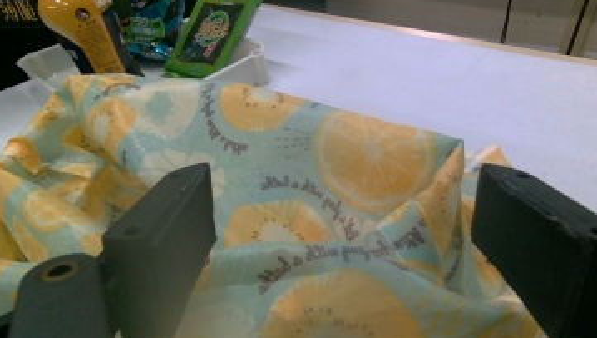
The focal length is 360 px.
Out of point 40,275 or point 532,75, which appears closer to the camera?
point 40,275

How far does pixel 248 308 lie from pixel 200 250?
0.068ft

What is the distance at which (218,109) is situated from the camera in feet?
0.647

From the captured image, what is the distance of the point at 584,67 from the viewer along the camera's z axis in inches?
13.95

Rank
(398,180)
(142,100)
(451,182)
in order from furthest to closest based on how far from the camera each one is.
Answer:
(142,100)
(398,180)
(451,182)

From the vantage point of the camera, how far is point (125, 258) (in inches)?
2.58

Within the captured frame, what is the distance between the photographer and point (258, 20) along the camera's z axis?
60.9 centimetres

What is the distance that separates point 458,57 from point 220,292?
0.408 m

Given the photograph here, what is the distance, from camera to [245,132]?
7.46 inches

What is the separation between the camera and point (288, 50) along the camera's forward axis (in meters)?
0.496

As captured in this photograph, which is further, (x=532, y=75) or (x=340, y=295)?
(x=532, y=75)

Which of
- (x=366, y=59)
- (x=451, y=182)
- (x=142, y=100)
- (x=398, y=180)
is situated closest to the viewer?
(x=451, y=182)

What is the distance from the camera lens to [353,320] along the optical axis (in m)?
0.088

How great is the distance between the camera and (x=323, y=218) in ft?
0.550

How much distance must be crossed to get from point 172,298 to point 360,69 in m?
0.388

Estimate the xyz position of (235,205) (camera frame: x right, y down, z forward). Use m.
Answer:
(-0.031, 0.018, 0.179)

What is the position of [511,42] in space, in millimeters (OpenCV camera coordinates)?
(814, -483, 1337)

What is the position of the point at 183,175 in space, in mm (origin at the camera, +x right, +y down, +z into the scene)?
(-29, 2, 91)

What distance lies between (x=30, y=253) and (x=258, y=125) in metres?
0.125

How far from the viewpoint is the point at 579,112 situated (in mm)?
301

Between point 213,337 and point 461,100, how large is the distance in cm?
32.3

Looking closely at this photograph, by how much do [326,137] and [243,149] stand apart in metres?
0.044
